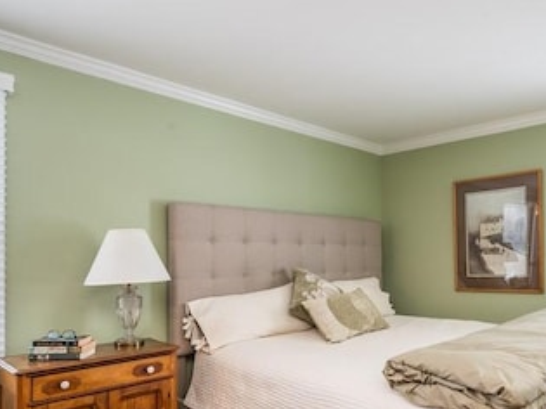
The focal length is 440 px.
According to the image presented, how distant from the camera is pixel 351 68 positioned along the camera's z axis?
2737mm

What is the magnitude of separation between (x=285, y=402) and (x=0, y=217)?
5.66 feet

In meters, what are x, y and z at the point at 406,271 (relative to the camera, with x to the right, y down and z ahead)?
(1.32, 0.65, 4.08)

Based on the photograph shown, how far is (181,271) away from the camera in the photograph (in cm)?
295

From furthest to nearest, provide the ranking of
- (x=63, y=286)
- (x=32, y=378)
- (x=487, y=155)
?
(x=487, y=155), (x=63, y=286), (x=32, y=378)

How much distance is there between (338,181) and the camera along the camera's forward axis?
4.07 m

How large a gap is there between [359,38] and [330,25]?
21 centimetres

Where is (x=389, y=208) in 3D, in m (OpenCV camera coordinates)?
(1.20, 0.05, 4.33)

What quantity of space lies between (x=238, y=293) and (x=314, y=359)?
1.07 m

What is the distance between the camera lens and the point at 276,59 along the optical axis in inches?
106

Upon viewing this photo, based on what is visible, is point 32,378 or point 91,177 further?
point 91,177

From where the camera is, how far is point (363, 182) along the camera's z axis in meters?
4.28

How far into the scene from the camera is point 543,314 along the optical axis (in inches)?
89.7

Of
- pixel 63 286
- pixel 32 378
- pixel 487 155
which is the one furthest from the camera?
pixel 487 155

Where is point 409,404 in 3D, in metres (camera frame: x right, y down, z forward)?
(0.53, 0.77, 1.54)

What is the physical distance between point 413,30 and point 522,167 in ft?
5.76

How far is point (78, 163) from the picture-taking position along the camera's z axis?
281 cm

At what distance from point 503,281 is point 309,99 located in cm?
212

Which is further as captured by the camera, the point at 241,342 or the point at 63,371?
the point at 241,342

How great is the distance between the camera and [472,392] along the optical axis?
140 cm

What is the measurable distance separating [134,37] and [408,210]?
106 inches

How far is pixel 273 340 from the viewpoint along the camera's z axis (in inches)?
107

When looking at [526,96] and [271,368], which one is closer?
[271,368]
